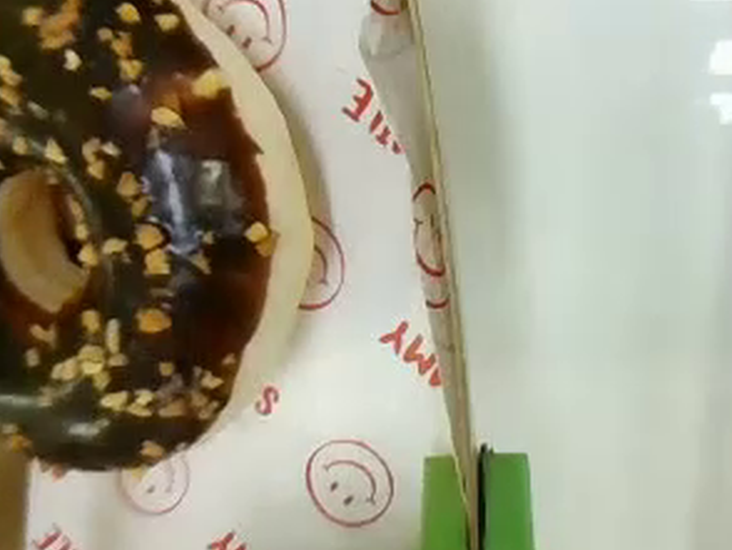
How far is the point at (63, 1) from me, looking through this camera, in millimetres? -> 126mm
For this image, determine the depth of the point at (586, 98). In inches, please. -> 7.0in
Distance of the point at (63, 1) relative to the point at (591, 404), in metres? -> 0.137m
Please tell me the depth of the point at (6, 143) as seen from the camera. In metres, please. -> 0.134m
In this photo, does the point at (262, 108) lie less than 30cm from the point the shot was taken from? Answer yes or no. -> yes
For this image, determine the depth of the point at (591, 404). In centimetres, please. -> 19.6cm
